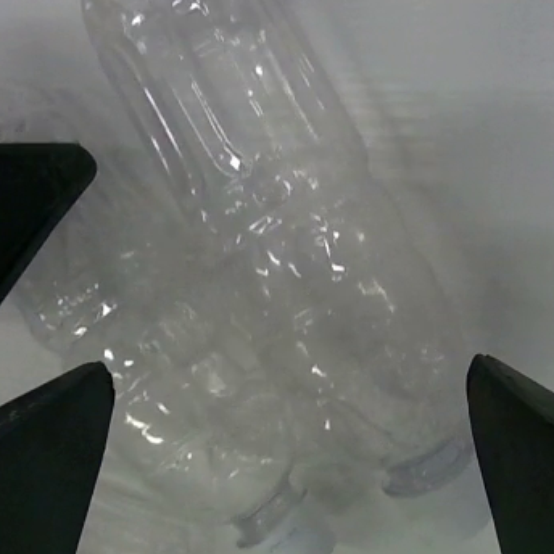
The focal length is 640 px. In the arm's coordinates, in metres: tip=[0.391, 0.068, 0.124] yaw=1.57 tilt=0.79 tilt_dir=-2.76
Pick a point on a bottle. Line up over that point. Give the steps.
Bottle: pixel (356, 311)
Going straight down, the gripper lands at: (374, 313)
Gap right in the image ≈ -0.006 m
Gap up in the image ≈ 0.000 m
Image right, in the arm's axes = (cos(yaw), sin(yaw)) = (cos(1.57), sin(1.57)) = (0.001, 1.000)
Image up, in the arm's axes = (-sin(yaw), cos(yaw)) = (-1.000, 0.001)
Move = gap right × image right + gap up × image up = -0.006 × (0.001, 1.000) + 0.000 × (-1.000, 0.001) = (0.000, -0.006) m
Goal = tip + move = (0.391, 0.068) + (0.000, -0.006) = (0.391, 0.062) m
Length of the move = √(0.000² + (-0.006)²) = 0.006 m
Lined up to begin with (within 0.02 m)? 0.006 < 0.02, so yes
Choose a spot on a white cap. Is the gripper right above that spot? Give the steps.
White cap: pixel (298, 545)
Going straight down, the gripper lands at: (374, 313)
Gap right in the image ≈ -0.027 m
Gap up in the image ≈ -0.089 m
Image right, in the arm's axes = (cos(yaw), sin(yaw)) = (cos(1.57), sin(1.57)) = (0.001, 1.000)
Image up, in the arm's axes = (-sin(yaw), cos(yaw)) = (-1.000, 0.001)
Move = gap right × image right + gap up × image up = -0.027 × (0.001, 1.000) + (-0.089) × (-1.000, 0.001) = (0.089, -0.027) m
Goal = tip + move = (0.391, 0.068) + (0.089, -0.027) = (0.480, 0.041) m
Length of the move = √(0.089² + (-0.027)²) = 0.093 m
Lined up (within 0.02 m)? 0.093 ≥ 0.02, so no
